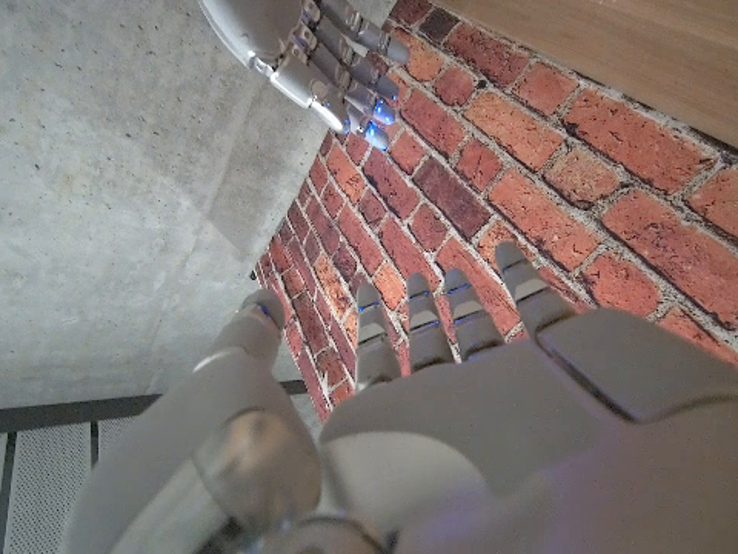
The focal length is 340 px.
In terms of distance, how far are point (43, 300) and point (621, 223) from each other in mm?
1336

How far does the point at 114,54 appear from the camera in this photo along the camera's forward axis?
0.712 meters

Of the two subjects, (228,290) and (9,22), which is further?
(228,290)

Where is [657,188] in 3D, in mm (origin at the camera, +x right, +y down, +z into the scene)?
(361, -101, 422)

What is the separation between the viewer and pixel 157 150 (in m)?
0.856

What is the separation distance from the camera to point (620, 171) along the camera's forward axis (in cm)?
45.0

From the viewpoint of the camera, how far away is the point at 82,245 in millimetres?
915

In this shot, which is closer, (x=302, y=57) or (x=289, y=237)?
(x=302, y=57)

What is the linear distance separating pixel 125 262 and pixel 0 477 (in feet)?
2.324

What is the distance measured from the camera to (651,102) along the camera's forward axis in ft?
1.403

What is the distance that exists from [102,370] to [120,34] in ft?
3.302

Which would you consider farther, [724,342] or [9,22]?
[9,22]

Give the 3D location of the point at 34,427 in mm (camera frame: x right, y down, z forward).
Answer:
(-1103, 457, 1147)

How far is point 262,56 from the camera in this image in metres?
0.240

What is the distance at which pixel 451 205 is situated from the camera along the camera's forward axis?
62.8cm

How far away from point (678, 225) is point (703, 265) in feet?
0.164

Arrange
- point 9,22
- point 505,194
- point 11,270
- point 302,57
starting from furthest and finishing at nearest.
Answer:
point 11,270 → point 9,22 → point 505,194 → point 302,57

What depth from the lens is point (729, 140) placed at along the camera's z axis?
0.374 meters

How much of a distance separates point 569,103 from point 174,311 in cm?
124.0

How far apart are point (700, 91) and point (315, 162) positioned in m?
0.785

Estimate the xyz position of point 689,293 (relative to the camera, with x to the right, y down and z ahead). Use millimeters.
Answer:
(374, 18, 389)

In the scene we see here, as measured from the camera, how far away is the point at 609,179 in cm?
45.8

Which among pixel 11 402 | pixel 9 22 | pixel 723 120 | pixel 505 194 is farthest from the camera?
pixel 11 402
